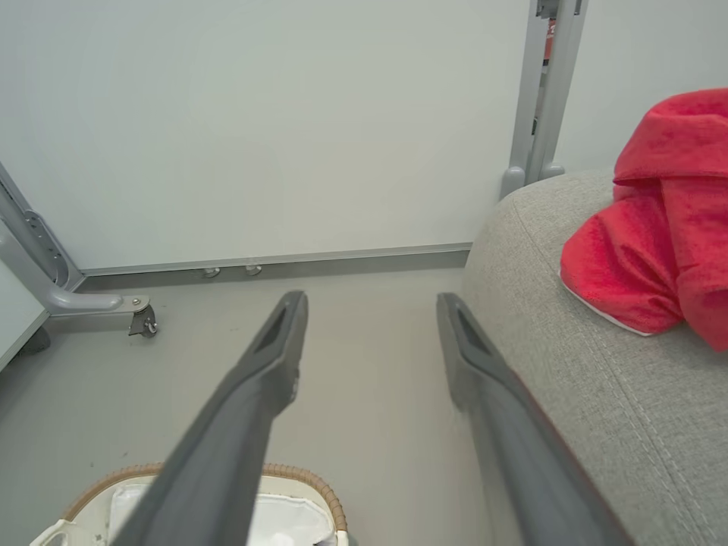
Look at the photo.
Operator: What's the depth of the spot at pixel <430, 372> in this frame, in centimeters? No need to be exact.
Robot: Approx. 66 cm.
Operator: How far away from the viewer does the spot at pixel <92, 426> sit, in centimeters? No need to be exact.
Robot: Approx. 63 cm.
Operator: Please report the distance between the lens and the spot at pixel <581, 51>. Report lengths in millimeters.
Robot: Approx. 606 mm.
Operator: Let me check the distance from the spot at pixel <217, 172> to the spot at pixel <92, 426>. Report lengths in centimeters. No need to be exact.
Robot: Approx. 53 cm.
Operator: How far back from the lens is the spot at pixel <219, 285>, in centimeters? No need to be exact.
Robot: Approx. 94 cm.
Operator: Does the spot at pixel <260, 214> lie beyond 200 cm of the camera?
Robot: No.
